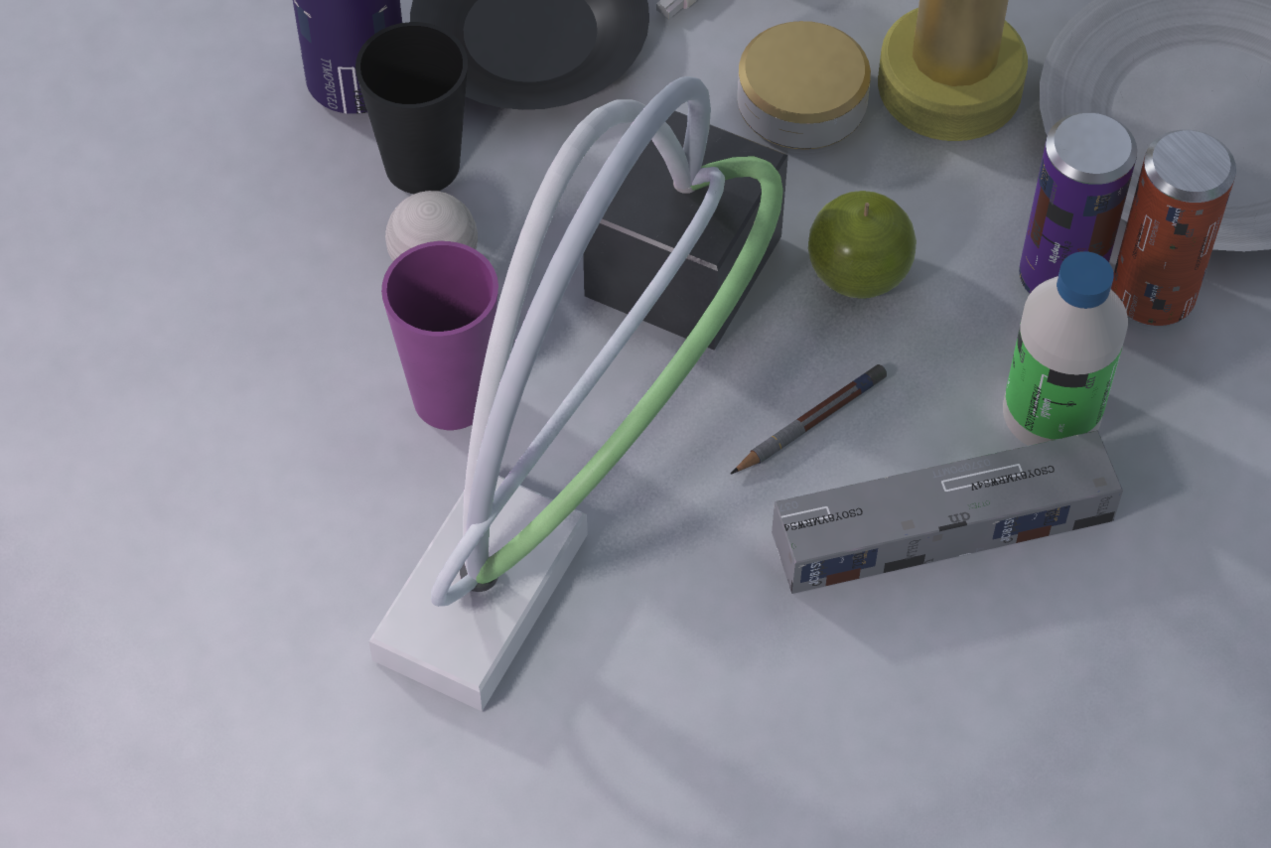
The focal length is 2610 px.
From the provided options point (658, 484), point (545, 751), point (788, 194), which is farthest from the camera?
point (788, 194)

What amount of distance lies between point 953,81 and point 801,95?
0.319 feet

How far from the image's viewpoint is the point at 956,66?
5.424 feet

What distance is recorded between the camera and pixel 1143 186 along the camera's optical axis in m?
1.52

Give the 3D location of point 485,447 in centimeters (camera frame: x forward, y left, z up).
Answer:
(135.9, 7.8, -1.2)

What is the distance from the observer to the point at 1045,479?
1510 mm

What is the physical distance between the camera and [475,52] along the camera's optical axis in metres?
1.73

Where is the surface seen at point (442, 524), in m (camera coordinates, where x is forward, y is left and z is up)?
(1.506, 0.111, -0.058)

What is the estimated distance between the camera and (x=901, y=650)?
149.2cm

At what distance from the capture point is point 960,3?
160.5cm

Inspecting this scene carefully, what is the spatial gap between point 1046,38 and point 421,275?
0.48 m

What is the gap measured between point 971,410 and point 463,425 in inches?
12.07

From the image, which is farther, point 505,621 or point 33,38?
point 33,38

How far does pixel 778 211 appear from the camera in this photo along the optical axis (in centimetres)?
144.7

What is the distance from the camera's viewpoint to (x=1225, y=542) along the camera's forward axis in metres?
1.53

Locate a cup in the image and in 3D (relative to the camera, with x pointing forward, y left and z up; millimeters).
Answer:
(442, 303), at (1544, 114, 71)

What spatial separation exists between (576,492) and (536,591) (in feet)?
0.37

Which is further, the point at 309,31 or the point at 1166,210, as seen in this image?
the point at 309,31

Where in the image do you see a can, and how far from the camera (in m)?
(803, 84), 1.670 m
